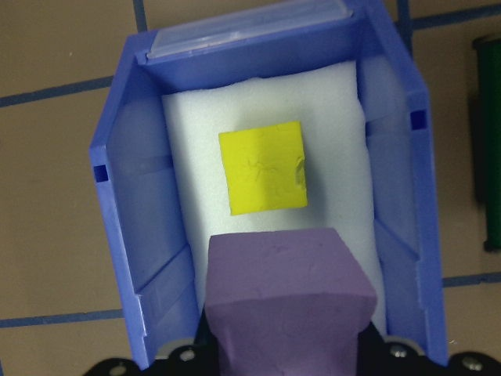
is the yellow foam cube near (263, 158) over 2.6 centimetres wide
Yes
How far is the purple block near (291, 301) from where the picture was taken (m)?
0.115 metres
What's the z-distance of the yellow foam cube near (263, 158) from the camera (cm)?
26.0 centimetres
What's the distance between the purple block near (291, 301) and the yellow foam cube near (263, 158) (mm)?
155 millimetres
